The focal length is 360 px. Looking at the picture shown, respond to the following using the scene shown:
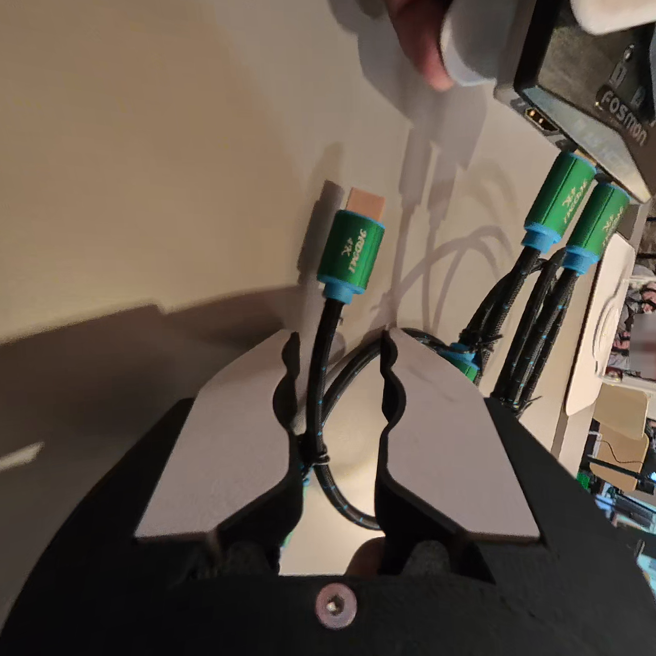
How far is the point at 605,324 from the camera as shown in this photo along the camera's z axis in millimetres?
445

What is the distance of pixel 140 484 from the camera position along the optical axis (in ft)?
0.232

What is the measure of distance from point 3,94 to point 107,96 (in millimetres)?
21

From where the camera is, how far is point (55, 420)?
102 mm

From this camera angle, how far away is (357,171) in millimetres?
158

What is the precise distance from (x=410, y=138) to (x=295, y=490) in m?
0.166

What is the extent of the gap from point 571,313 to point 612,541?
391mm

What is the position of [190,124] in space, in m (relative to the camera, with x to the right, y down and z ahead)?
(-0.040, -0.059, 0.114)

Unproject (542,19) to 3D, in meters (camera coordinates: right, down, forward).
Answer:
(0.060, -0.085, 0.106)

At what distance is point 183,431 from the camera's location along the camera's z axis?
83mm

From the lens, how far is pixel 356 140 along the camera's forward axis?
155 millimetres

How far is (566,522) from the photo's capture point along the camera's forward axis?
0.060m

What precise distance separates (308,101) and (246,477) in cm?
13.0

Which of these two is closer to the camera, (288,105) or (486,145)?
(288,105)

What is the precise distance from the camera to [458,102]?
0.194 meters

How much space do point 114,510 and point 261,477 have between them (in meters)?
0.027

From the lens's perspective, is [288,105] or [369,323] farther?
[369,323]

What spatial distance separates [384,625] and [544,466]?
0.155ft

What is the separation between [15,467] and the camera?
0.319 ft

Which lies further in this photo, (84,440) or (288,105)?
(288,105)

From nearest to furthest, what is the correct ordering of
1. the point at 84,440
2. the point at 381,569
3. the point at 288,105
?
the point at 84,440, the point at 288,105, the point at 381,569

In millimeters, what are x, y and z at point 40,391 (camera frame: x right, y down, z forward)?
(-77, 18, 99)

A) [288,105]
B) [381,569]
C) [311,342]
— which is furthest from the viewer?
[381,569]
